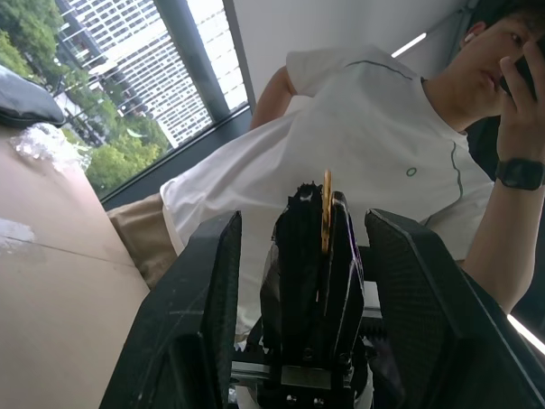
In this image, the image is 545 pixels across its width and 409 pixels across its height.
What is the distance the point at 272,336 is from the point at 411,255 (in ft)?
0.19

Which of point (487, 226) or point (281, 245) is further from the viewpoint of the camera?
point (487, 226)

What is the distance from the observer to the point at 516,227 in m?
0.52

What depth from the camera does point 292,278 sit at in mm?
100

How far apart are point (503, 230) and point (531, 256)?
6.1 centimetres

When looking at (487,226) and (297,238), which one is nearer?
(297,238)

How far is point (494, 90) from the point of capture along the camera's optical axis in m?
0.60

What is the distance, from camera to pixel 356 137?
2.262 feet

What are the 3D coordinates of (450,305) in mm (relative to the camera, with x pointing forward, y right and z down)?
(63, 32, 18)

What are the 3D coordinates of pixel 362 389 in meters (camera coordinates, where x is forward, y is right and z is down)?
(0.127, 0.032, 0.066)

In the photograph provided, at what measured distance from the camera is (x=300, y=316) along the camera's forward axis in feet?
0.34

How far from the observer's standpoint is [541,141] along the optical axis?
47.9 cm

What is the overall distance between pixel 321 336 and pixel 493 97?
0.67 m

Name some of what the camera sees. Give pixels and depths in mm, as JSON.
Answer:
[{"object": "edge-on gold coin", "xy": [326, 209], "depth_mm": 101}]

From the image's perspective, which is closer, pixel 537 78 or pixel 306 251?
pixel 306 251

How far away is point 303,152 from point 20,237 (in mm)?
476

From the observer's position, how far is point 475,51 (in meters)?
0.63

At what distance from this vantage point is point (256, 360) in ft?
0.40
